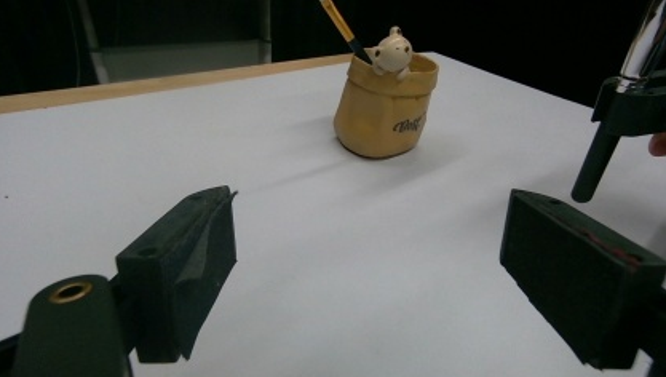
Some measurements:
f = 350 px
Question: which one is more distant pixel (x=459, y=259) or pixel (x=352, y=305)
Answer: Of pixel (x=459, y=259) and pixel (x=352, y=305), the one sitting further away is pixel (x=459, y=259).

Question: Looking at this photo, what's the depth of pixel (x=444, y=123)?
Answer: Pixel (x=444, y=123) is at a depth of 39.4 centimetres.

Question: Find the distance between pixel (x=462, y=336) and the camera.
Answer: Pixel (x=462, y=336) lies at roughly 17.7 centimetres from the camera.

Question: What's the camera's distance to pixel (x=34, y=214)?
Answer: Measured from the camera, pixel (x=34, y=214) is 21.1 centimetres away.

